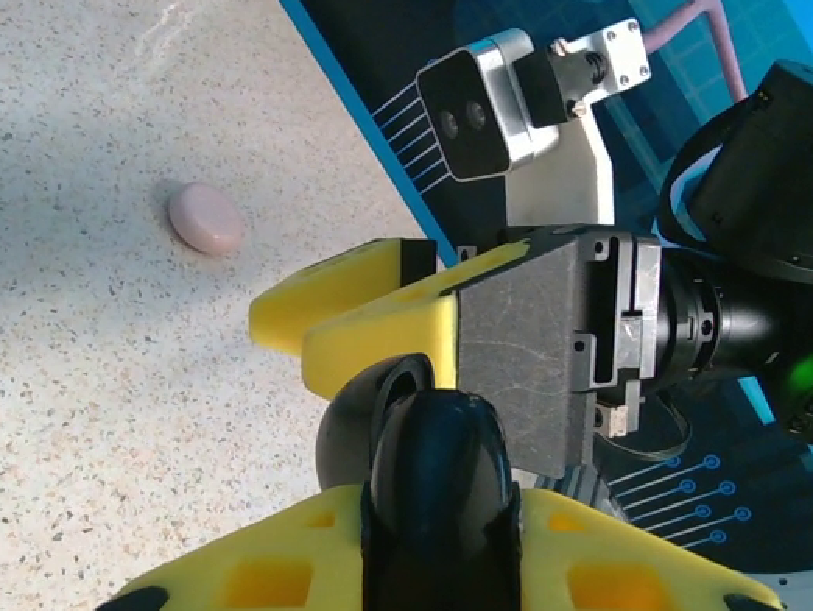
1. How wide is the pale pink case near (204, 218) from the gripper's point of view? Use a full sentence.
A grasp on the pale pink case near (204, 218) requires a jaw opening of about 0.05 m.
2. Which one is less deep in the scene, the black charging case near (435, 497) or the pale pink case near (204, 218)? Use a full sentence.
From the camera's viewpoint, the closer of the black charging case near (435, 497) and the pale pink case near (204, 218) is the black charging case.
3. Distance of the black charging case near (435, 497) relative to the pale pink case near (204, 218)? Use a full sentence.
The actual distance between the pale pink case near (204, 218) and the black charging case near (435, 497) is close to 0.34 m.
